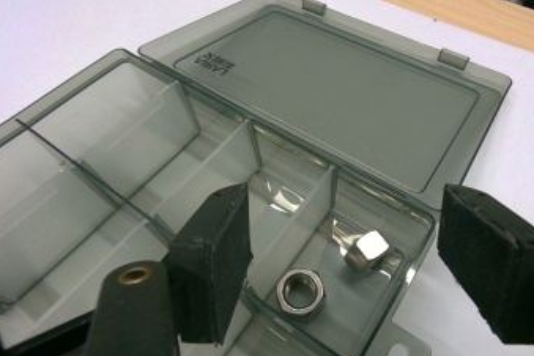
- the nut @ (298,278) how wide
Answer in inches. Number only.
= 0.8
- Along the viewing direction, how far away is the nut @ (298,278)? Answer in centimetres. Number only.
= 15.4
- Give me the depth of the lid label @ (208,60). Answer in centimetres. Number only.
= 22.9
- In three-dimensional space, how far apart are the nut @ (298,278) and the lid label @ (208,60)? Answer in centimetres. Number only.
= 16.0
